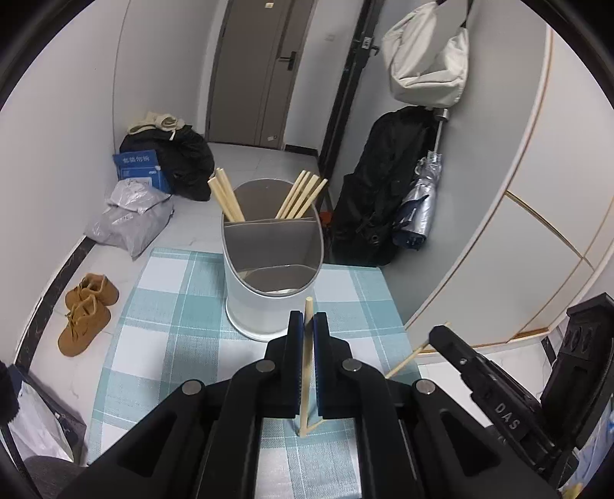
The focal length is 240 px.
Where along the depth axis is the grey divided holder near (269, 292), counting from the camera? No need to be exact. Tell me briefly. Answer: Close to 9 inches.
Find the depth of the surface at (282, 161). No need to be exact. Tell me briefly. Answer: Around 80 inches.
The surface at (435, 122) nearer to the lens than the surface at (267, 176)? Reply YES or NO. Answer: YES
Are the camera and the surface at (377, 397) separated by more than 4 inches? Reply YES or NO. Answer: NO
Kindly provide the distance between the surface at (267, 176) and the surface at (314, 116). No need to be exact. Tell me briefly. Answer: Just about 38 inches.
Distance, the grey divided holder near (269, 292) to the surface at (435, 122)? No need to be exact. Tell me briefly. Answer: Best guess: 20 inches.
